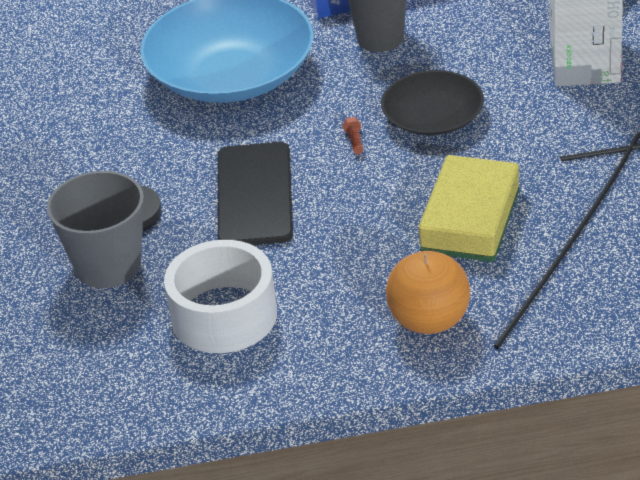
[request] Before I do anything, I need to know how wide the cup at [100, 211] is.
[reply] Looks like 0.08 metres.
[request] What's the actual width across the bowl at [432, 102]?
[reply] Somewhere near 0.10 metres.
[request] I'd like the distance from the camera to the bolt.
[reply] Roughly 1.91 metres.
[request] I'm wondering how far the bolt at [353, 133] is from the bowl at [432, 102].
[reply] That's roughly 0.09 metres.
[request] Estimate how far from the lens the cup at [100, 211] is.
[reply] It's roughly 1.81 metres from the lens.
[request] Quick one: depth of the bowl at [432, 102]?
[reply] Maybe 1.95 metres.
